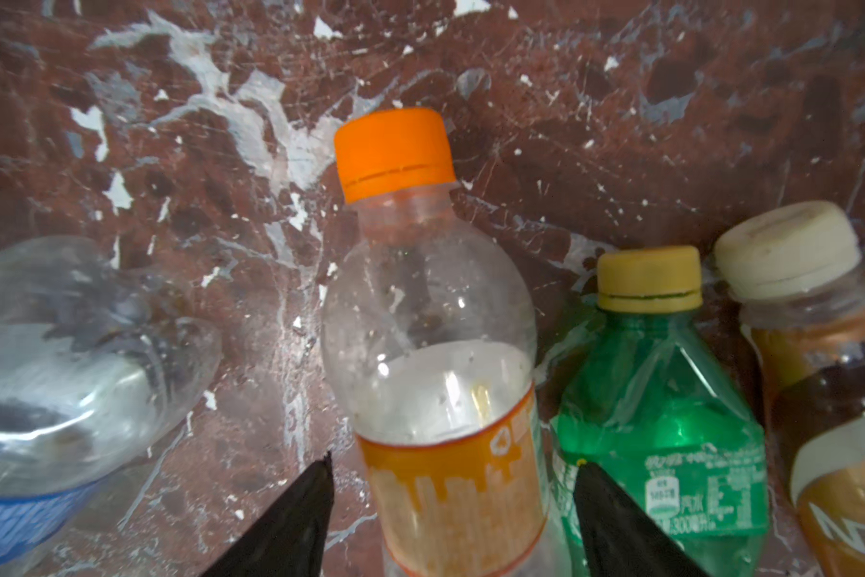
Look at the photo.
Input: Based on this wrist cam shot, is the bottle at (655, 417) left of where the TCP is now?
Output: no
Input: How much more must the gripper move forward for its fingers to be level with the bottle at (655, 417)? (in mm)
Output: approximately 15 millimetres
